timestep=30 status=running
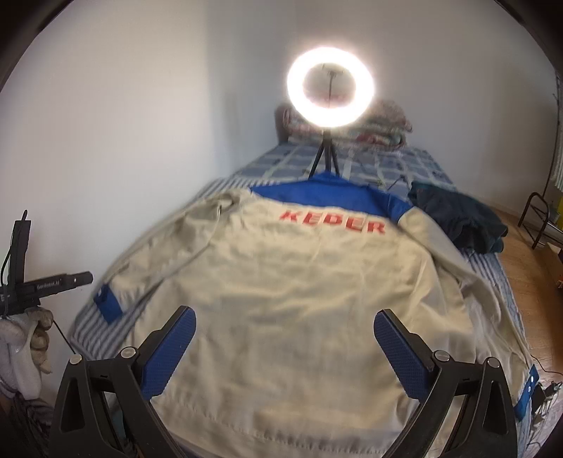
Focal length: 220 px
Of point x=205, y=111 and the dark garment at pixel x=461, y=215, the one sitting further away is point x=205, y=111.
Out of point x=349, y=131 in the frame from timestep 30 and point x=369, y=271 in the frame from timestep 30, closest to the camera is point x=369, y=271 in the frame from timestep 30.
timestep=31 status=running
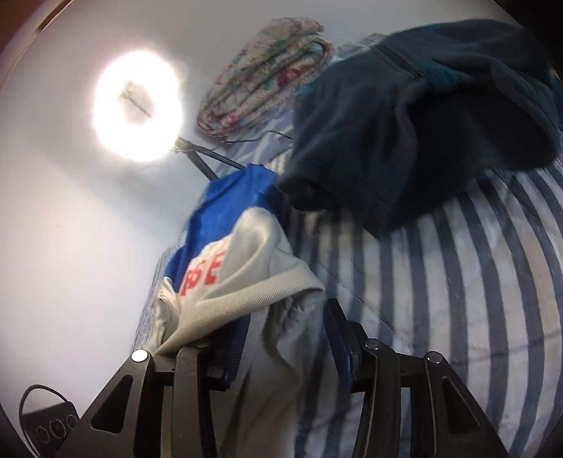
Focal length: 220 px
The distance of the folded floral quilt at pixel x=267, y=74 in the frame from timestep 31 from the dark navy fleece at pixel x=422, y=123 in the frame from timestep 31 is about 33.0 inches.
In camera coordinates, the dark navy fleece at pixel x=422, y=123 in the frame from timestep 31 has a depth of 3.9 inches.
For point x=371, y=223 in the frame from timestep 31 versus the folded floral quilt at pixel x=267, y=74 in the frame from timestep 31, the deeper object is the folded floral quilt at pixel x=267, y=74 in the frame from timestep 31.
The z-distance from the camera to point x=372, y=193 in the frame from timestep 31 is 5.2 inches.
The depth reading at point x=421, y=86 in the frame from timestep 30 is 39.5 inches.
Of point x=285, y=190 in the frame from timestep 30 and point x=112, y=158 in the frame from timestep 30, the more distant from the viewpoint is point x=285, y=190 in the frame from timestep 30.
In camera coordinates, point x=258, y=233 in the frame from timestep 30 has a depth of 19.2 inches.
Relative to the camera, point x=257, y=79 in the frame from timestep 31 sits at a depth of 27.2 inches.
